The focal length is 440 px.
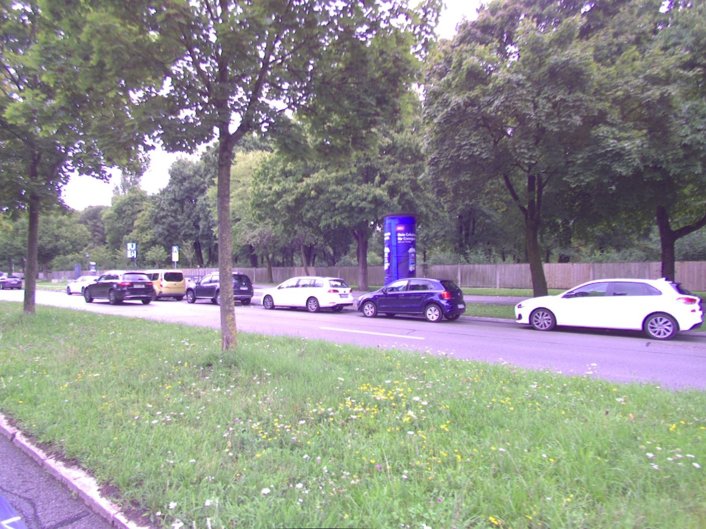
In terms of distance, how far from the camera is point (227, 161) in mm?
5776

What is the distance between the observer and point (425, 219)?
2924 centimetres

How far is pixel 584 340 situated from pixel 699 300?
3.15m

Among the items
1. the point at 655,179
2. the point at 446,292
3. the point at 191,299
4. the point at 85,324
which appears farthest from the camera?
the point at 191,299

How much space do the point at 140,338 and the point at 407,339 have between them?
5.70 meters

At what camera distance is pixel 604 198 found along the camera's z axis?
17645 mm

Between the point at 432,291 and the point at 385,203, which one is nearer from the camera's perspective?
the point at 432,291

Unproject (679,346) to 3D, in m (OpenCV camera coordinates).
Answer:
(6.92, 1.70, 9.84)

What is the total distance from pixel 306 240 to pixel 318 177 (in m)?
17.6

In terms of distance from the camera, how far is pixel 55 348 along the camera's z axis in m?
6.84

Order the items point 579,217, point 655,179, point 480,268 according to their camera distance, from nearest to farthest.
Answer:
point 655,179 < point 579,217 < point 480,268

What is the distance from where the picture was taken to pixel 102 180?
1158 cm

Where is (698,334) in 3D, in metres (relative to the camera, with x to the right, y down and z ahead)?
(9.00, 1.78, 12.13)

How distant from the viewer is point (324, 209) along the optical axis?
2361cm

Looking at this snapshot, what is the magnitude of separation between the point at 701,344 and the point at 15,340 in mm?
14155

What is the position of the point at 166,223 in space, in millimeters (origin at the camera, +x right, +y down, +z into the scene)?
(-26875, -5775, 61579)

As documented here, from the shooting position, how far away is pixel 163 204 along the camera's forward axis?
2435 inches

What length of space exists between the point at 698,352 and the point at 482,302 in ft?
38.5

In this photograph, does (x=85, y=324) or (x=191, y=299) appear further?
(x=191, y=299)

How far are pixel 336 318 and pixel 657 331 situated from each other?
9.29 meters

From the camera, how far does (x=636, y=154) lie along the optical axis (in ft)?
37.9

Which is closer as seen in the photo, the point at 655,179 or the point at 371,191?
the point at 655,179

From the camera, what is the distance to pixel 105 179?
38.0 feet
